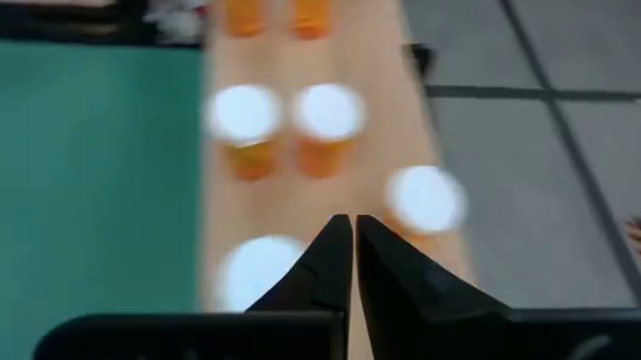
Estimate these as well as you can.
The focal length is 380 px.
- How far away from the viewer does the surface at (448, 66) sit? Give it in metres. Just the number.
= 1.678
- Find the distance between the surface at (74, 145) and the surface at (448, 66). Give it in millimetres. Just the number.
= 1568
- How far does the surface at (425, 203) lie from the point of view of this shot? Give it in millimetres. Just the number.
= 233
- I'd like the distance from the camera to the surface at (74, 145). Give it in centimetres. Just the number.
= 46.1
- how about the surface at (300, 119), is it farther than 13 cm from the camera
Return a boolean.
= true
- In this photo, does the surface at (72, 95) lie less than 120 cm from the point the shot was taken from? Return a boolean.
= true
